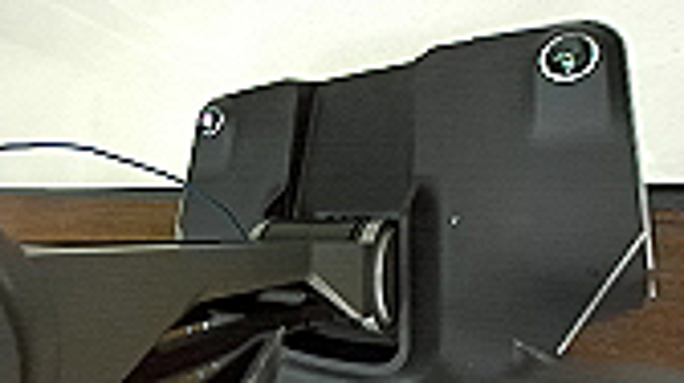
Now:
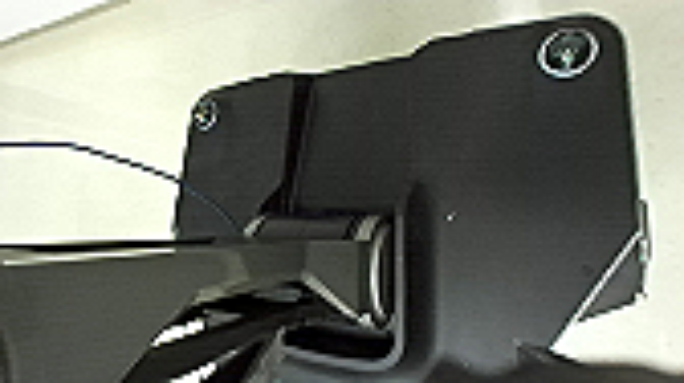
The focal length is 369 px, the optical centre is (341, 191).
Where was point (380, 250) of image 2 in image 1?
[384, 254]
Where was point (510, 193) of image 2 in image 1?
[513, 197]
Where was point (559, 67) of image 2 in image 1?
[560, 71]
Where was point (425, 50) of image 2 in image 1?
[426, 58]
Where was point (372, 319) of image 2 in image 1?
[376, 322]
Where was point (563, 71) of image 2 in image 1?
[564, 75]
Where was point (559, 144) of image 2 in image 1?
[562, 148]
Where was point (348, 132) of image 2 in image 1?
[351, 138]
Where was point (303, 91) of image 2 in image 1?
[307, 99]
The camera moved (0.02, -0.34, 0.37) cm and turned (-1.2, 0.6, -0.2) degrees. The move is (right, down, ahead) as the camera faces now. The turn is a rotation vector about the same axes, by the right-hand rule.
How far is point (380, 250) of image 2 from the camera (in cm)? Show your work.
In image 1: (384, 254)
Lens distortion: small
With the camera's turn undone = (384, 254) rotated by (1.2, -0.6, 0.2) degrees = (380, 246)
Parallax in y = 246 − 250 = -4 px, too small to triangulate
Depth by eye ≈ 37.0 cm
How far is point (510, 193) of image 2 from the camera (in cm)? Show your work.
In image 1: (513, 197)
Lens distortion: small
With the camera's turn undone = (513, 197) rotated by (1.2, -0.6, 0.2) degrees = (508, 190)
Parallax in y = 190 − 193 = -3 px, too small to triangulate
Depth by eye ≈ 39.8 cm
